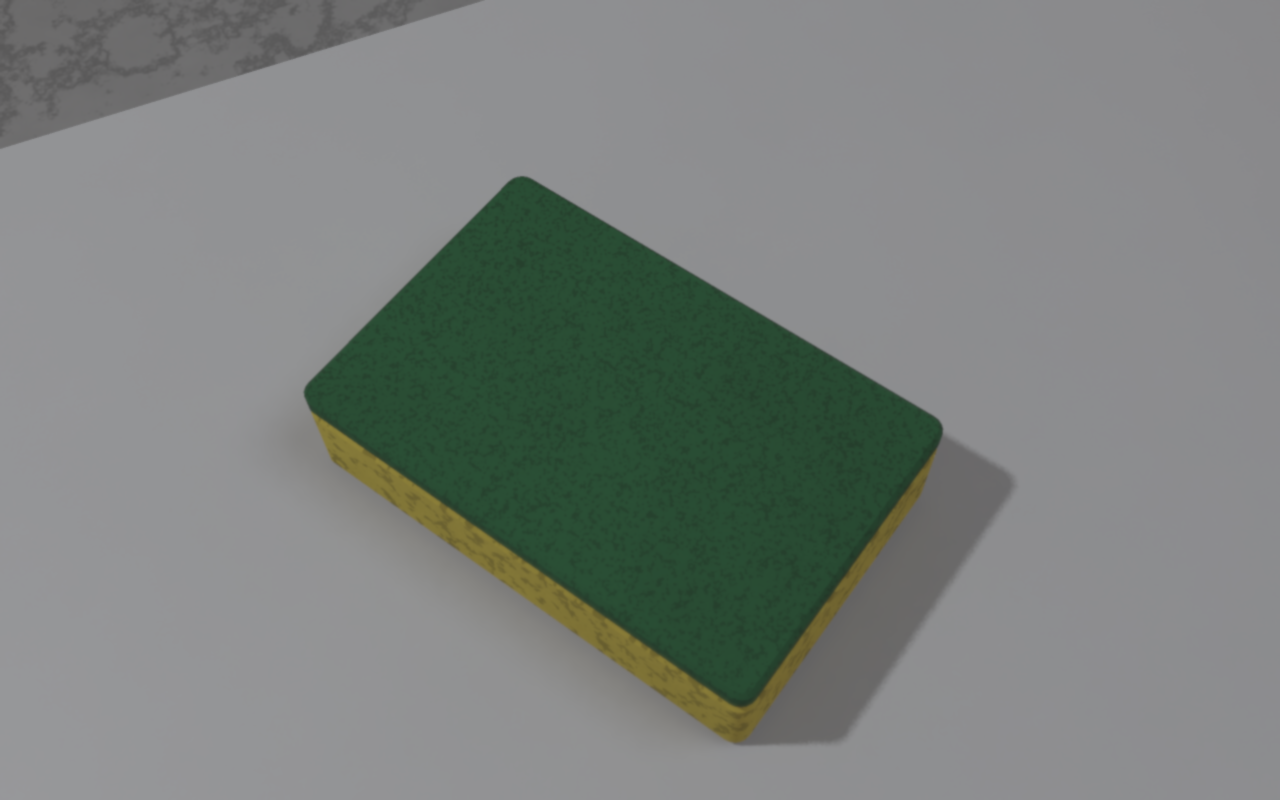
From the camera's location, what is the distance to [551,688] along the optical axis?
28.4cm

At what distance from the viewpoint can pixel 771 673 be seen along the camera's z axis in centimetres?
25.6

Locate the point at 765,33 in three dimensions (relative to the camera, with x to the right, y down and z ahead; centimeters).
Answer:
(3.3, -9.8, 37.5)

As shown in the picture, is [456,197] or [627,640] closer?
[627,640]

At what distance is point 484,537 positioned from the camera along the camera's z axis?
0.278 m

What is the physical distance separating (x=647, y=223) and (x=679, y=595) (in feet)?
0.372

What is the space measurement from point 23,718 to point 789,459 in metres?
0.162

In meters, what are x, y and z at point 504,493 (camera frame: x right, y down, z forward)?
(-0.026, 0.018, 0.274)

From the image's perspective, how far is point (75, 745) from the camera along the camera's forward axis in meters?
0.279

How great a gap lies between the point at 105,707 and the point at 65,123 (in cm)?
109.5

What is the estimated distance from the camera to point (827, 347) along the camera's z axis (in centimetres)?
32.5

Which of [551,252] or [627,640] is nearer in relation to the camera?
[627,640]

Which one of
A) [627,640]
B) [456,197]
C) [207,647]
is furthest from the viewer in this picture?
[456,197]

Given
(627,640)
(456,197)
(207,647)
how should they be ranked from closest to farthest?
(627,640) → (207,647) → (456,197)

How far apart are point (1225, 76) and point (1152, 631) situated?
0.159 meters

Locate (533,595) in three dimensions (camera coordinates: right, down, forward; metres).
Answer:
(-0.022, 0.040, 0.286)

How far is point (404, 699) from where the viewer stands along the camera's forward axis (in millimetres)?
283

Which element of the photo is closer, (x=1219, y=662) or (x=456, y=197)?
(x=1219, y=662)

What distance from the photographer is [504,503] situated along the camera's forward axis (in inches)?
10.75

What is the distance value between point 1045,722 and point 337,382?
158 millimetres

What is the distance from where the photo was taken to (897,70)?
36.8 centimetres

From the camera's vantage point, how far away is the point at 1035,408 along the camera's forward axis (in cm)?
31.6

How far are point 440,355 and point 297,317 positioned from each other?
0.057m
